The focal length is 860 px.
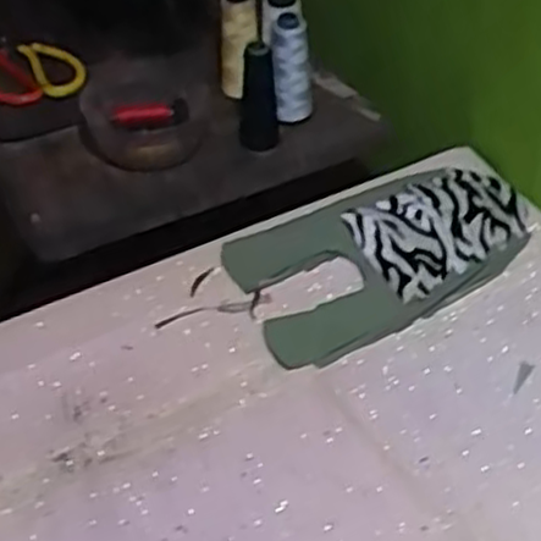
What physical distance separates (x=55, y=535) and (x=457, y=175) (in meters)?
0.483

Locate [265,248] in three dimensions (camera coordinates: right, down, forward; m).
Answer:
(-0.004, -0.019, 0.762)

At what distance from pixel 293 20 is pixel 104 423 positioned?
1.477 feet

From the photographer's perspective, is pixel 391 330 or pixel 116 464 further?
pixel 391 330

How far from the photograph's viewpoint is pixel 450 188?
812 millimetres

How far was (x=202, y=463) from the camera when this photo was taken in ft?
2.037

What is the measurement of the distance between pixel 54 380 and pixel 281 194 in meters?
0.300

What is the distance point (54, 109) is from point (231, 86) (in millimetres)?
187

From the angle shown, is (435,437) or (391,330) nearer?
(435,437)

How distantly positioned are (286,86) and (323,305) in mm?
278

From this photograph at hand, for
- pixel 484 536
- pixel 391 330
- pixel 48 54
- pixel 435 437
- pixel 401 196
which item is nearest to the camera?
pixel 484 536

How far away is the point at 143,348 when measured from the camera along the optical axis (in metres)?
0.698

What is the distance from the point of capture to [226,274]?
73.9 centimetres

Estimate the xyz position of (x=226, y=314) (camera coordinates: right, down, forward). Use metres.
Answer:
(-0.035, 0.036, 0.718)

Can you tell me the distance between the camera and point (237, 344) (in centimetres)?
69.8

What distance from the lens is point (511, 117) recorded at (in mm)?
808

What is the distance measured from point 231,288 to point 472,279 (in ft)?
0.688

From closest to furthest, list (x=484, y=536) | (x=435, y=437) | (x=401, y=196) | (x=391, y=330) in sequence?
1. (x=484, y=536)
2. (x=435, y=437)
3. (x=391, y=330)
4. (x=401, y=196)

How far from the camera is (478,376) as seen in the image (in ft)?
2.181

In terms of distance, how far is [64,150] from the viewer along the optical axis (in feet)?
2.953

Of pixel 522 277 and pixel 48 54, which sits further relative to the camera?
pixel 48 54

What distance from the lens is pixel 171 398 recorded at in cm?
66.7

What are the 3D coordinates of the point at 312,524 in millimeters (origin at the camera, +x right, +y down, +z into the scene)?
(29, 172, 585)
